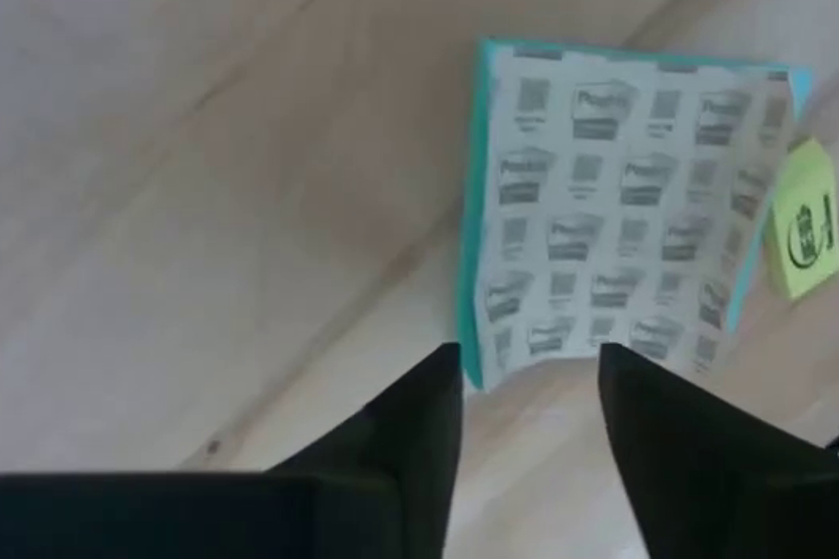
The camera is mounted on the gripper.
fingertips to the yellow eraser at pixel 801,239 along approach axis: 4.6 centimetres
